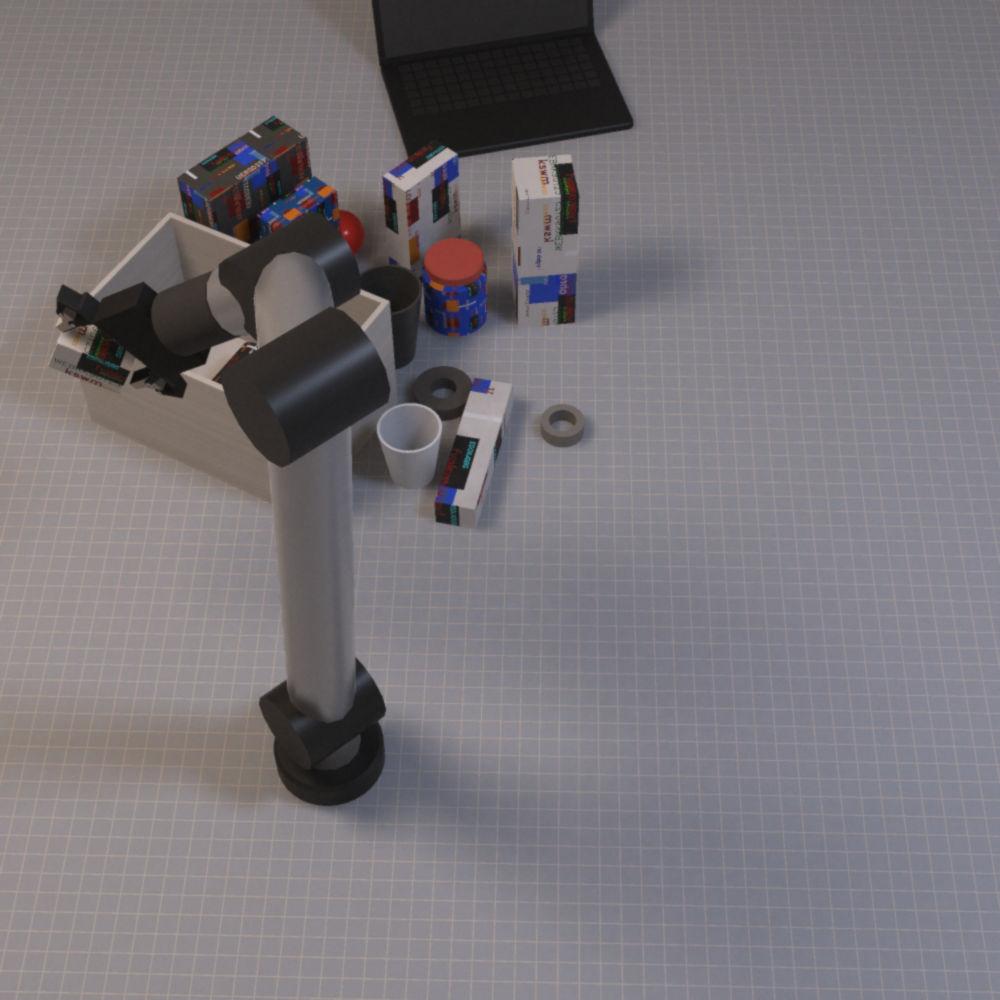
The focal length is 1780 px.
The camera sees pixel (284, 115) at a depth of 8.0 feet.
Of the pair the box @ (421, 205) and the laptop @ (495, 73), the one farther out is the laptop.
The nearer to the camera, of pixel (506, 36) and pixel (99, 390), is pixel (99, 390).
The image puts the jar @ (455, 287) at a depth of 6.9 feet.
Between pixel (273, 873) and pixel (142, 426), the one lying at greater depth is pixel (142, 426).
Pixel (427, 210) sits 7.1 feet from the camera.
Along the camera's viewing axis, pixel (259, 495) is 6.6 feet out.
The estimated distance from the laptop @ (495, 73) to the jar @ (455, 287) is 1.6 feet.
